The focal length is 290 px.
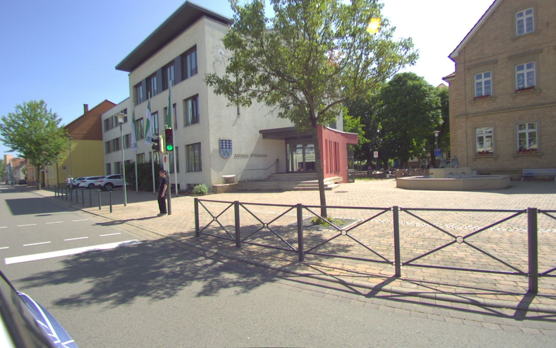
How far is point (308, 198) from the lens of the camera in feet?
46.9

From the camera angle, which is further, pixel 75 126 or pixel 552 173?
pixel 75 126

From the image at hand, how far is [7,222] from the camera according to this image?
1066 cm

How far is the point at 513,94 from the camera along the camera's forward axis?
67.0ft

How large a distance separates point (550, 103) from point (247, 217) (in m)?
22.1

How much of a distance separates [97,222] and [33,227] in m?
1.70

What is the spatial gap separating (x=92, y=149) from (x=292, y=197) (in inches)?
1657

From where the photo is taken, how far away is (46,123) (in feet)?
132

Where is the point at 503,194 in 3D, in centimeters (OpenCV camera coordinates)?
(938, 85, 1180)

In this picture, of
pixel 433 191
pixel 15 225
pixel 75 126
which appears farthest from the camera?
pixel 75 126

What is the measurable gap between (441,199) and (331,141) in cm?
1249

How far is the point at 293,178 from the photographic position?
21.3 meters

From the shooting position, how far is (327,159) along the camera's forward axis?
22127mm

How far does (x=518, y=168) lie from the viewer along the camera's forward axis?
20409 millimetres

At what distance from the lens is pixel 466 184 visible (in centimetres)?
1504

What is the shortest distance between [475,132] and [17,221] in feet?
91.9

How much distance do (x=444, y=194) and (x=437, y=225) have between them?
6.67 metres

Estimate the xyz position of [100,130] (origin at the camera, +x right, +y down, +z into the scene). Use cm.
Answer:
(-2728, -646, 4562)

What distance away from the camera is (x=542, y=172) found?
18.5 meters

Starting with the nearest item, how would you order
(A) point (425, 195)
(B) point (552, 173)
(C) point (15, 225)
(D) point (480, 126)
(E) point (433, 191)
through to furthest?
(C) point (15, 225), (A) point (425, 195), (E) point (433, 191), (B) point (552, 173), (D) point (480, 126)

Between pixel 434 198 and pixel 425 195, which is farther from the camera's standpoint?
pixel 425 195

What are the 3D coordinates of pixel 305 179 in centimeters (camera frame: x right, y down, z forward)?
(227, 46, 2082)

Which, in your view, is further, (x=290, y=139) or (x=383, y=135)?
(x=383, y=135)
